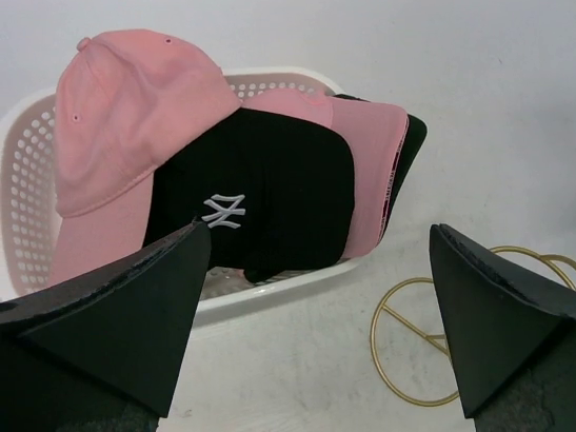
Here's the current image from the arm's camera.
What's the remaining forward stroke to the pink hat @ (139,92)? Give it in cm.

17.9 cm.

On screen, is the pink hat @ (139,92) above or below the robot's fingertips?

Above.

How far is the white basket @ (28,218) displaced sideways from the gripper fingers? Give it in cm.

Left by 28.5 cm.

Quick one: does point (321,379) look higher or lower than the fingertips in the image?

Lower.

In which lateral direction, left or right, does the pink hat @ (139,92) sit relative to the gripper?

Left.

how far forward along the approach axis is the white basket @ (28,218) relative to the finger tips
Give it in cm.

13.3 cm.

